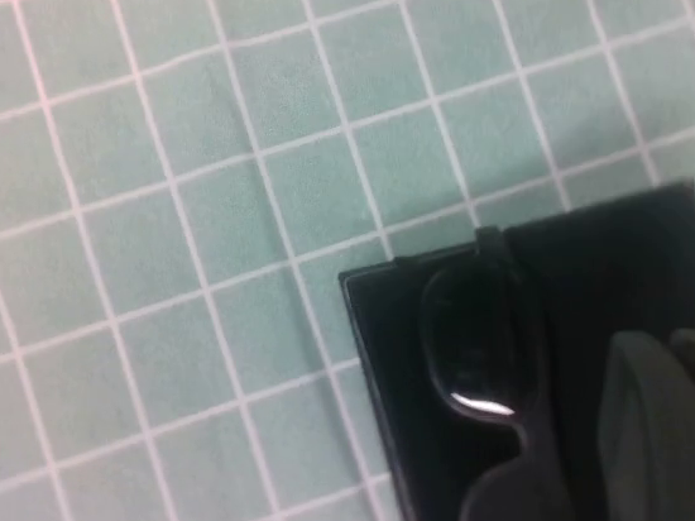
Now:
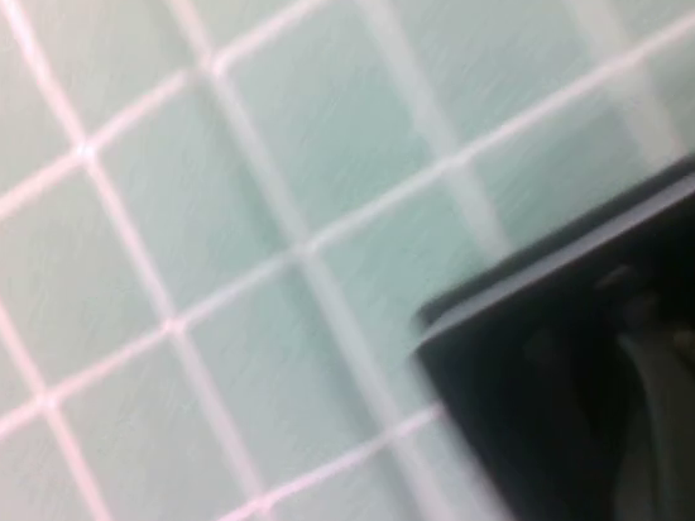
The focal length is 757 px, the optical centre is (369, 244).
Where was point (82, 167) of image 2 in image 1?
[170, 190]
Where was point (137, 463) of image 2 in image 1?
[163, 371]
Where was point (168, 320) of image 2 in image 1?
[203, 288]
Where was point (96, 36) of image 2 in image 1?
[198, 120]
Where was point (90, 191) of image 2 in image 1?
[172, 205]
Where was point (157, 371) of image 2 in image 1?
[189, 317]
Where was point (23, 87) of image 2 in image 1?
[144, 137]
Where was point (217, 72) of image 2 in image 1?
[265, 156]
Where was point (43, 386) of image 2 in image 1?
[112, 315]
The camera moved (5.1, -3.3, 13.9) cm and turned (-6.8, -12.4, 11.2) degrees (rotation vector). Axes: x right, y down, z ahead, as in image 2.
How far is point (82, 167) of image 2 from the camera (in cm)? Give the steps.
Same point in image 1: (170, 190)
Lens distortion: small
With the camera's turn undone = (170, 190) rotated by (6.8, 12.4, -11.2) degrees = (321, 125)
Parallax in x = 321 − 82 = 239 px
Pixels from centre = 321 − 369 = -48 px
Depth = (focal length × move right − pixels from centre × move ahead) ÷ parallax = (757 × 5.1 − (-48) × 13.9) ÷ 239 = (3860.7 − (-667.2)) ÷ 239 = 4527.9 ÷ 239 = 18.9 cm
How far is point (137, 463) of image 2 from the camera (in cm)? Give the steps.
Same point in image 1: (163, 371)
Lens distortion: small
With the camera's turn undone = (163, 371) rotated by (6.8, 12.4, -11.2) degrees = (351, 298)
Parallax in x = 351 − 137 = 214 px
Pixels from centre = 351 − 369 = -18 px
Depth = (focal length × move right − pixels from centre × move ahead) ÷ parallax = (757 × 5.1 − (-18) × 13.9) ÷ 214 = (3860.7 − (-250.2)) ÷ 214 = 4110.9 ÷ 214 = 19.2 cm
